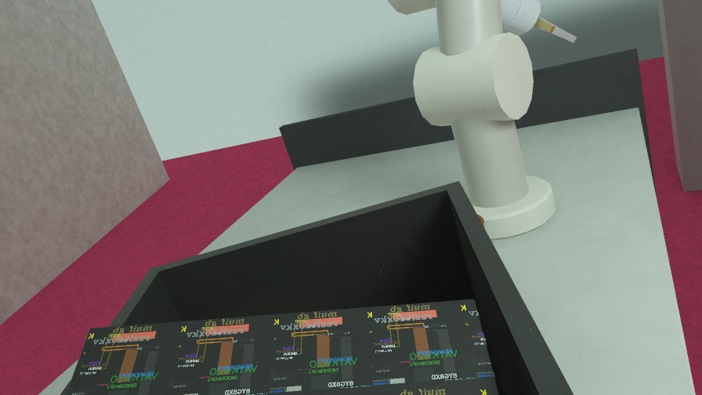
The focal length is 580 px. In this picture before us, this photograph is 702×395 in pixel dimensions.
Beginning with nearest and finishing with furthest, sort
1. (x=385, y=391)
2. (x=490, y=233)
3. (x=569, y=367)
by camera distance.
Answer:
1. (x=385, y=391)
2. (x=569, y=367)
3. (x=490, y=233)

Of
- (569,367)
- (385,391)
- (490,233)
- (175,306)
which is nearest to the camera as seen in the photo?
(385,391)

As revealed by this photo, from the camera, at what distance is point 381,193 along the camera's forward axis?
104.7cm

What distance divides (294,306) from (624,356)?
295 millimetres

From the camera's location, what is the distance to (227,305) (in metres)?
0.545

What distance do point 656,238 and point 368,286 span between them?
0.346 m

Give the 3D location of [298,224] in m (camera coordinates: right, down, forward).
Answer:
(-0.094, 0.048, 1.028)

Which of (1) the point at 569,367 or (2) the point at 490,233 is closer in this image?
(1) the point at 569,367

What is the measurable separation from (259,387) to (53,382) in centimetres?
59.3

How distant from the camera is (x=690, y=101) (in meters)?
2.184

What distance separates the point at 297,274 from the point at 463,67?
335 millimetres

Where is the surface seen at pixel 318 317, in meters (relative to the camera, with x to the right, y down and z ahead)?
(-0.019, 0.069, 0.331)

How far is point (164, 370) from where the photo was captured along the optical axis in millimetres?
311

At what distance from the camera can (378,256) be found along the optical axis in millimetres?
526

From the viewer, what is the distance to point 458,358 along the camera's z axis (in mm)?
304

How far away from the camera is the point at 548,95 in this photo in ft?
3.621

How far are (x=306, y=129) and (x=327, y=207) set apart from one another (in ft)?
1.058

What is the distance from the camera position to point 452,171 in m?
1.041

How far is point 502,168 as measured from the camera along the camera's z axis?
742mm

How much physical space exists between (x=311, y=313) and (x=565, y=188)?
60.7 centimetres

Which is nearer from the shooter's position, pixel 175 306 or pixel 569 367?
pixel 569 367

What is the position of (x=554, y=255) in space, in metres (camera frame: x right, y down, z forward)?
(0.239, 0.068, 0.678)
